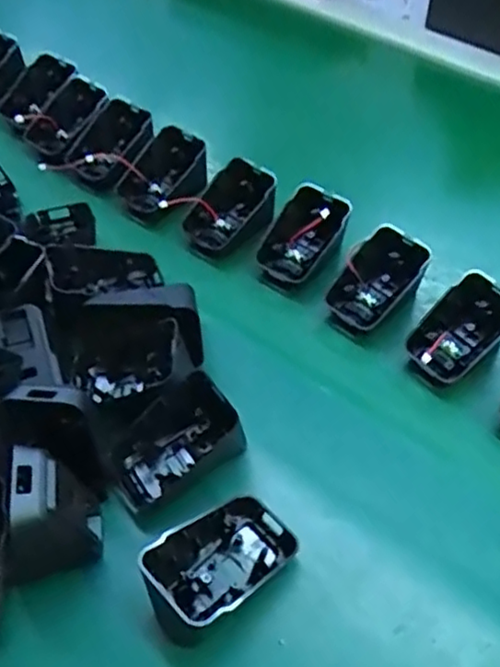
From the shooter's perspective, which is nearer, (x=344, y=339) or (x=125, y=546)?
(x=125, y=546)

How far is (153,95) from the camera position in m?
1.172

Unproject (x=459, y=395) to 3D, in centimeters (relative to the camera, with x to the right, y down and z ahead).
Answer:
(13.0, 3.9, 39.4)

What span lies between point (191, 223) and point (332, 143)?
1.259 feet

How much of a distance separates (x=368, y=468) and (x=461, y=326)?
11.6cm

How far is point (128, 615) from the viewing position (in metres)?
0.309

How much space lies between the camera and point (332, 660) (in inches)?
11.44

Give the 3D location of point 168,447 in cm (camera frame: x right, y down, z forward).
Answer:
(-4.3, 6.2, 35.8)

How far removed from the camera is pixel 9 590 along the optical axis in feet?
1.045

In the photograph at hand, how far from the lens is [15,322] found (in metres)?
0.382

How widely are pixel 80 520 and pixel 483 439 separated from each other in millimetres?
224

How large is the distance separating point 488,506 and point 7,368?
0.847 ft

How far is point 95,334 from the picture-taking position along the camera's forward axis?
38.1 centimetres

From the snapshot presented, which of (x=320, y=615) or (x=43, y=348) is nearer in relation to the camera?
(x=320, y=615)

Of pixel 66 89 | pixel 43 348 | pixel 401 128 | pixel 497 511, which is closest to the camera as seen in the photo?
pixel 497 511

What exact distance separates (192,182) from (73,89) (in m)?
0.139

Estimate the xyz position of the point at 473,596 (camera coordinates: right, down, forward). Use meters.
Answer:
(0.107, 0.126, 0.300)

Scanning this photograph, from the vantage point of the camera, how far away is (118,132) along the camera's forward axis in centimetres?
50.2

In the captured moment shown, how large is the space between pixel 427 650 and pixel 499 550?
6.2 cm

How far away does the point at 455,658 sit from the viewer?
0.285 m

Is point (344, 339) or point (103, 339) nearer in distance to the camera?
point (103, 339)

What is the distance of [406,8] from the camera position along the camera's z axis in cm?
69.4

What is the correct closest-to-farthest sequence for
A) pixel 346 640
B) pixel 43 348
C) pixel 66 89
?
pixel 346 640
pixel 43 348
pixel 66 89
